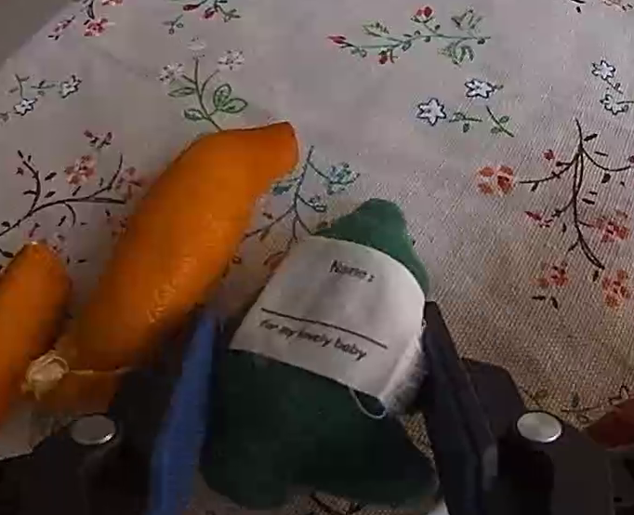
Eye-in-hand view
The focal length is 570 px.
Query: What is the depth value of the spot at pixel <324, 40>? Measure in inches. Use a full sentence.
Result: Along the camera's viewing axis, the spot at pixel <324, 40> is 6.6in out.
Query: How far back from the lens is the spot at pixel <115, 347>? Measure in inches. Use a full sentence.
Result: In this image, the depth of the spot at pixel <115, 347> is roughly 4.3in.
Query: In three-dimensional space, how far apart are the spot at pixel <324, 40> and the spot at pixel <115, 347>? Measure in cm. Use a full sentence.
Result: The actual distance between the spot at pixel <324, 40> and the spot at pixel <115, 347> is close to 11.2cm.
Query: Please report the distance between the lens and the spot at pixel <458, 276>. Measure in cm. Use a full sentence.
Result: The distance from the camera to the spot at pixel <458, 276> is 12.7cm.
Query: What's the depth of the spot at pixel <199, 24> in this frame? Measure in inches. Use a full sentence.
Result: From where the picture was taken, the spot at pixel <199, 24> is about 6.9in away.
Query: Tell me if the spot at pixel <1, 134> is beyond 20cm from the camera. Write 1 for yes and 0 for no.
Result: 0
